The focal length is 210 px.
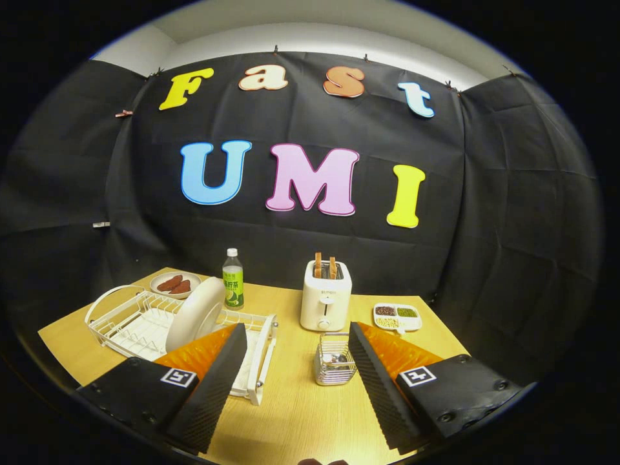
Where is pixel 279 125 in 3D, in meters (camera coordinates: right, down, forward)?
(-0.122, -0.522, 0.786)

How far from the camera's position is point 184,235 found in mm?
815

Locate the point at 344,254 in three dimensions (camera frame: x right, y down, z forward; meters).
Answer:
(0.141, 0.103, 0.850)

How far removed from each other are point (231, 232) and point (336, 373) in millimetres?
703

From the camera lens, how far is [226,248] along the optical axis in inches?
32.70

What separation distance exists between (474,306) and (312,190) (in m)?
0.948

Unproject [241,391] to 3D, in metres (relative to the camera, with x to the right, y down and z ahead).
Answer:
(-0.101, 0.273, 0.217)

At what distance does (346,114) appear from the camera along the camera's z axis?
0.805 m

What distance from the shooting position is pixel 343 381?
30.0 centimetres

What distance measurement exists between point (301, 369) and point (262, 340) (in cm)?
15.2

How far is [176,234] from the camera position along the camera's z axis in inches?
32.04

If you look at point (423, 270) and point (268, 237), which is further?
point (423, 270)

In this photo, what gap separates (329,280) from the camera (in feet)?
1.670

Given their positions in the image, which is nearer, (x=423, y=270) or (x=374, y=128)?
(x=374, y=128)

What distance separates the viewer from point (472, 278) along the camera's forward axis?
2.476 feet

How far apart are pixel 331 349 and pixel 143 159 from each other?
1.165 m

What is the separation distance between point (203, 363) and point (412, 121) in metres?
1.188

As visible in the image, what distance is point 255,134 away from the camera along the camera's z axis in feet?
2.564

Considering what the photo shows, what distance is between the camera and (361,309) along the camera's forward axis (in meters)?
0.637

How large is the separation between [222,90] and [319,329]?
3.950 feet

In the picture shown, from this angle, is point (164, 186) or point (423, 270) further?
point (423, 270)
